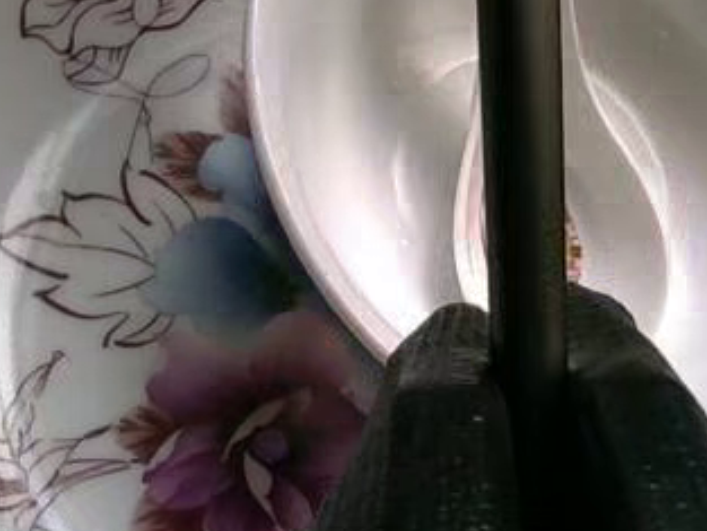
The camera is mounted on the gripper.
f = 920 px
Input: I want the one farther from the camera, point (x=665, y=21) or point (x=513, y=188). Return JSON.
Output: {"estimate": "point (x=665, y=21)"}
Input: Depth of point (x=118, y=150) from the viewer in meters? Return JSON.
Output: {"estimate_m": 0.179}
Input: If I'm looking through this camera, how far away is the white spoon @ (x=613, y=218) in meters? Return JSON.
Output: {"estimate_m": 0.170}
Input: Which is nearest the camera out of point (x=441, y=423) and point (x=405, y=179)? Return JSON.
Output: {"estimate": "point (x=441, y=423)"}
Input: How far is point (x=405, y=179) away from the white spoon @ (x=613, y=218) in meters? Return JSON.
Output: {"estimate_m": 0.040}
Input: Which is farther away in this picture, point (x=308, y=416) or point (x=479, y=382)? Return JSON.
Output: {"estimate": "point (x=308, y=416)"}
